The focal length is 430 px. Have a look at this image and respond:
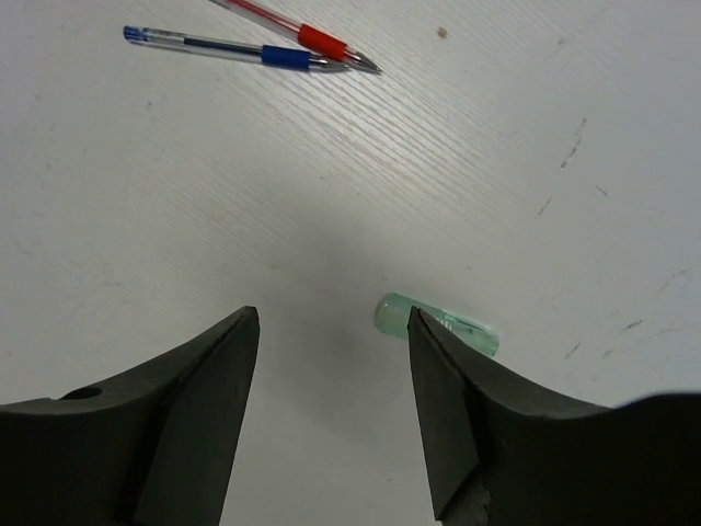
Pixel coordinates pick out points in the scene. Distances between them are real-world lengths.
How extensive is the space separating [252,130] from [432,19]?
0.129m

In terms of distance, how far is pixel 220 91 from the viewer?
0.877 feet

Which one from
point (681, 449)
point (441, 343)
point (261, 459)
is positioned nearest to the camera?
point (681, 449)

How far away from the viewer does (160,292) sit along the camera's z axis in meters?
0.296

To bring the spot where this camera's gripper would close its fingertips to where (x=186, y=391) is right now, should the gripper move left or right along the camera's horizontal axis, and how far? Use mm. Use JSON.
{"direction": "left", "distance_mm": 26}

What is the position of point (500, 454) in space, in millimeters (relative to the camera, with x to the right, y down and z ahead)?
(22, 27, 63)

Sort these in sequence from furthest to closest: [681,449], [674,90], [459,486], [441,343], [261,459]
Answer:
[261,459]
[674,90]
[441,343]
[459,486]
[681,449]

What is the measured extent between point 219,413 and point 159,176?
21.9cm

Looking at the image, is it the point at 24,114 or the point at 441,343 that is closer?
the point at 441,343

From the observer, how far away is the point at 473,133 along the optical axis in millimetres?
271

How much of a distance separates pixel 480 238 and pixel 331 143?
116 mm

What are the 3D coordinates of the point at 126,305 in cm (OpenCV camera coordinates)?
(-15.7, 2.5, 29.8)

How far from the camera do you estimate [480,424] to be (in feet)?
0.229

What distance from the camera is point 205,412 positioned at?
95 millimetres

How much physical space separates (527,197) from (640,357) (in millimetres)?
144

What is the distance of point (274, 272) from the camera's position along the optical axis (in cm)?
29.2

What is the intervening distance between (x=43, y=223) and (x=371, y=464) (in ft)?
0.945

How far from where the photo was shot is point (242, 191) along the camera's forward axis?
0.280 metres

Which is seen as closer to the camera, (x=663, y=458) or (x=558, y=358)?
(x=663, y=458)

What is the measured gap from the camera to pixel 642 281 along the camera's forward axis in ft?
0.952

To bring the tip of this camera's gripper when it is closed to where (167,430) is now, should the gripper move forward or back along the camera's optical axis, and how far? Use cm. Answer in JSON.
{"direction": "back", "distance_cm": 7.4}

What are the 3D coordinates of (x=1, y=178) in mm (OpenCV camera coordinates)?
(-231, -60, 280)

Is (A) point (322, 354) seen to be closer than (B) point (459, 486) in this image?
No

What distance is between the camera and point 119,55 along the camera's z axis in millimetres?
263

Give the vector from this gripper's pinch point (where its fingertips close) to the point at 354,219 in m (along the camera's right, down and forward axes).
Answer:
(0.009, -0.049, 0.134)

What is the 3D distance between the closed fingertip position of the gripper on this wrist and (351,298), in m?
0.146

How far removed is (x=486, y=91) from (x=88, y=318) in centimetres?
30.9
